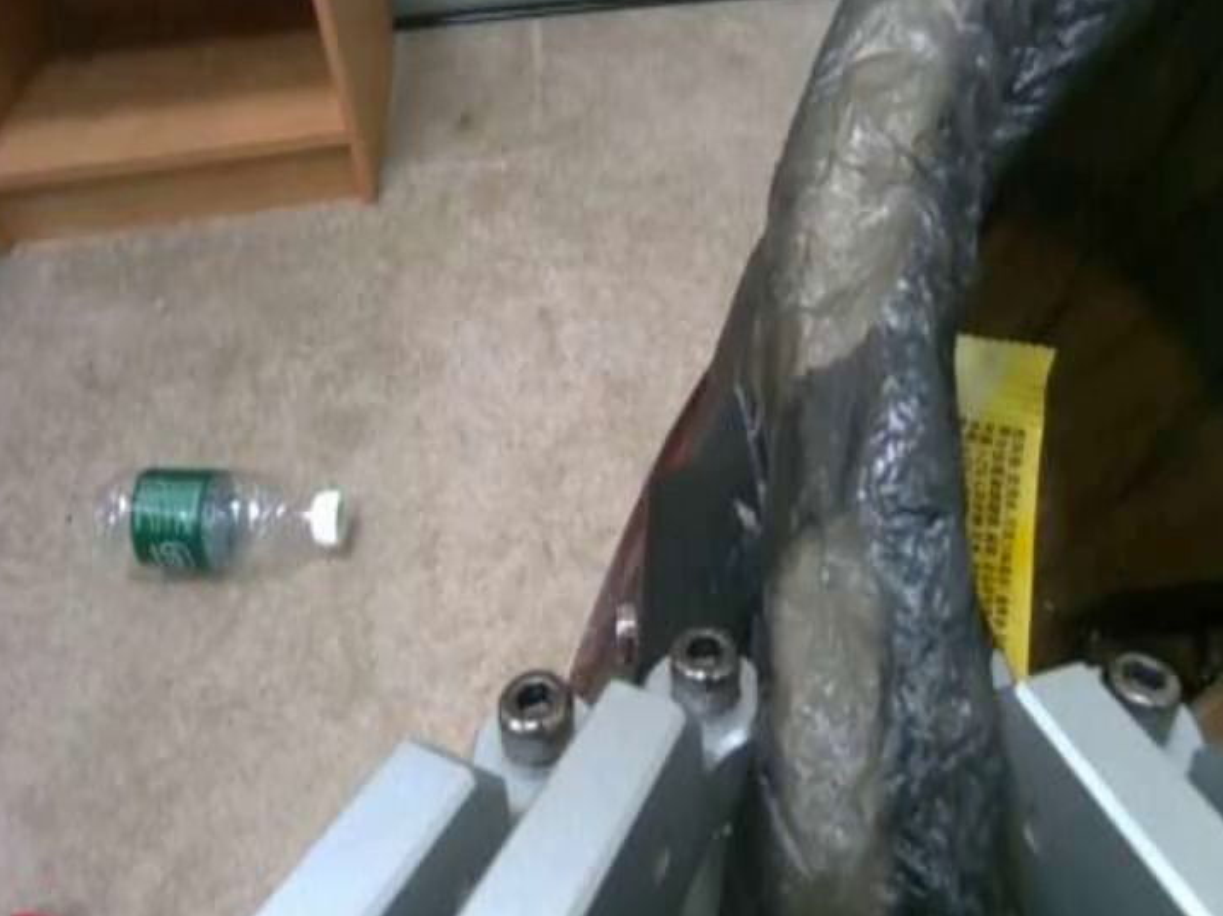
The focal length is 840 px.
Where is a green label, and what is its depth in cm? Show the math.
Location: (168, 497)
Opposite edges: (132, 517), (204, 521)
Apparent span = sqrt((204 - 132)^2 + (521 - 517)^2) = 72 px
Physical span: about 5.2 cm
Distance from the camera = focal length * physical span / apparent span = 840 * 5.2 / 72 = 60.7 cm
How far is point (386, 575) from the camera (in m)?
0.621
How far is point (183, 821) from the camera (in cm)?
52.2
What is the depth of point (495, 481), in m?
0.670
